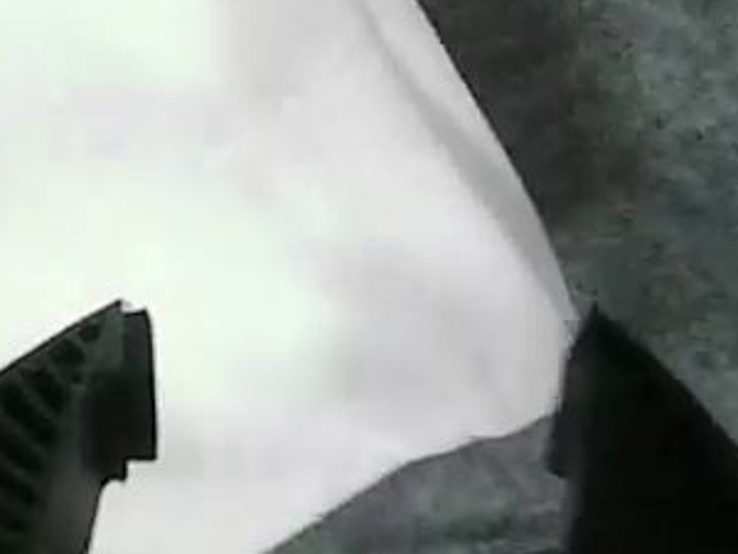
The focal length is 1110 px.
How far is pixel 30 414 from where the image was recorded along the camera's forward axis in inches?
4.31

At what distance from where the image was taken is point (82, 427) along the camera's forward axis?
11.0cm

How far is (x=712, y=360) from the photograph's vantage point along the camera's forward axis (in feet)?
0.576

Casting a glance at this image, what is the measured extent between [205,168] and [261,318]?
26 mm

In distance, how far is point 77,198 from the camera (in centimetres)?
17.8

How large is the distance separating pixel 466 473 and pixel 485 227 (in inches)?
1.67

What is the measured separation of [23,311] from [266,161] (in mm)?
51

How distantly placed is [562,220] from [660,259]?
0.049ft

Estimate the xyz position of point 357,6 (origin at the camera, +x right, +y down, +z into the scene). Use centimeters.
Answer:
(-0.1, -4.0, 16.2)

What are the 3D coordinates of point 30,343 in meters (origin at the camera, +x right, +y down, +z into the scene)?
(-0.058, 0.012, 0.188)

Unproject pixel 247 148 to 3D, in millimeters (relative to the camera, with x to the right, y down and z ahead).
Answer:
(-19, -20, 171)

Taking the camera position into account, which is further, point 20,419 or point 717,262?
point 717,262

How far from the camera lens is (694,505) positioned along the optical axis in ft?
0.337

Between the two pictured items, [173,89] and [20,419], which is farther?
[173,89]

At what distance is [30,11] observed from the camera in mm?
167

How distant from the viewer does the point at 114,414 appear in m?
0.118

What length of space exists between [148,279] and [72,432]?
0.075 meters

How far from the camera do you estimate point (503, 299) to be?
0.175 meters

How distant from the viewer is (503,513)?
189 millimetres

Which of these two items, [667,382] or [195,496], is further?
[195,496]

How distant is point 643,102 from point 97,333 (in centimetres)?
8.5
